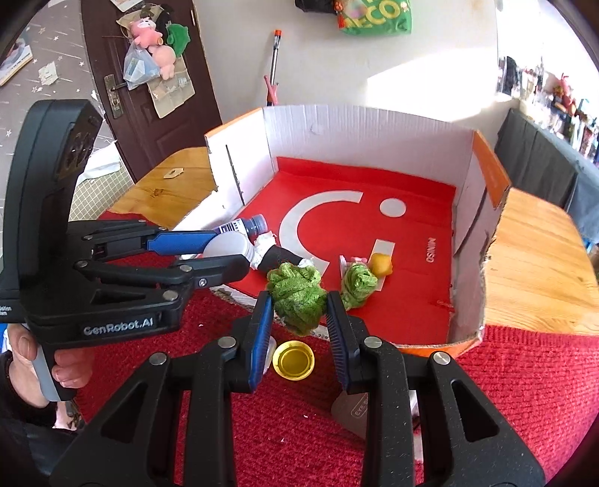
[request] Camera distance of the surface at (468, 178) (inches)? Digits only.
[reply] 8.0
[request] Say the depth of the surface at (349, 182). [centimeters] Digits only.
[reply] 30.5
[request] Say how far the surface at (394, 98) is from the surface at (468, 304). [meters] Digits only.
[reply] 1.197
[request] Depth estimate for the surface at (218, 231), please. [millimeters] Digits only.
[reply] 231
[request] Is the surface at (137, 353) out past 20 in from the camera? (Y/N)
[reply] N
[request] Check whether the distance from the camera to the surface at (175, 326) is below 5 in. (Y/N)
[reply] Y
